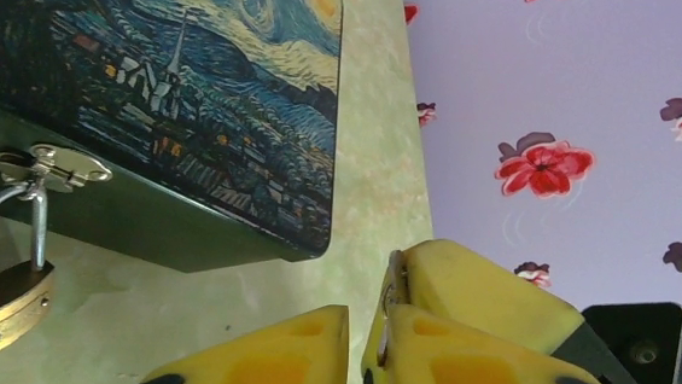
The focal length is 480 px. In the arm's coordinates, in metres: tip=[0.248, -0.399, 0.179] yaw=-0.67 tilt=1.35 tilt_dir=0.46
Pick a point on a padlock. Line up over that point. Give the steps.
Padlock: at (10, 306)
Where the gripper would land: (115, 331)
Error right in the image ≈ -0.001 m
Error up in the image ≈ 0.014 m
Image right, in the arm's axes = (cos(yaw), sin(yaw)) = (cos(-0.67), sin(-0.67)) = (0.784, -0.621)
Image up, in the arm's axes = (-sin(yaw), cos(yaw)) = (0.621, 0.784)
Move = error right * image right + error up * image up = -0.001 * (0.784, -0.621) + 0.014 * (0.621, 0.784) = (0.008, 0.012) m
Goal = tip + move = (0.248, -0.399) + (0.008, 0.012) = (0.256, -0.387) m
Distance to move = sqrt(0.008^2 + 0.012^2) = 0.014 m
Lined up already (within 0.02 m)? 0.014 < 0.02, so yes
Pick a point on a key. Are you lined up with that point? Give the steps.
Key: at (394, 290)
Where the gripper would land: (115, 331)
Error right in the image ≈ 0.022 m
Error up in the image ≈ 0.008 m
Image right, in the arm's axes = (cos(yaw), sin(yaw)) = (cos(-0.67), sin(-0.67)) = (0.784, -0.621)
Image up, in the arm's axes = (-sin(yaw), cos(yaw)) = (0.621, 0.784)
Move = error right * image right + error up * image up = 0.022 * (0.784, -0.621) + 0.008 * (0.621, 0.784) = (0.022, -0.007) m
Goal = tip + move = (0.248, -0.399) + (0.022, -0.007) = (0.270, -0.406) m
Distance to move = sqrt(0.022^2 + (-0.007)^2) = 0.023 m
Lined up (within 0.02 m)? 0.023 >= 0.02, so no
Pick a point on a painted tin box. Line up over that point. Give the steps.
Painted tin box: at (157, 42)
Where the gripper would land: (115, 331)
Error right in the image ≈ -0.017 m (measured parallel to the ground, though from here the point appears right of the landing spot)
Error up in the image ≈ 0.092 m
Image right, in the arm's axes = (cos(yaw), sin(yaw)) = (cos(-0.67), sin(-0.67)) = (0.784, -0.621)
Image up, in the arm's axes = (-sin(yaw), cos(yaw)) = (0.621, 0.784)
Move = error right * image right + error up * image up = -0.017 * (0.784, -0.621) + 0.092 * (0.621, 0.784) = (0.044, 0.083) m
Goal = tip + move = (0.248, -0.399) + (0.044, 0.083) = (0.292, -0.316) m
Distance to move = sqrt(0.044^2 + 0.083^2) = 0.094 m
Lined up already (within 0.02 m)? 0.094 >= 0.02, so no
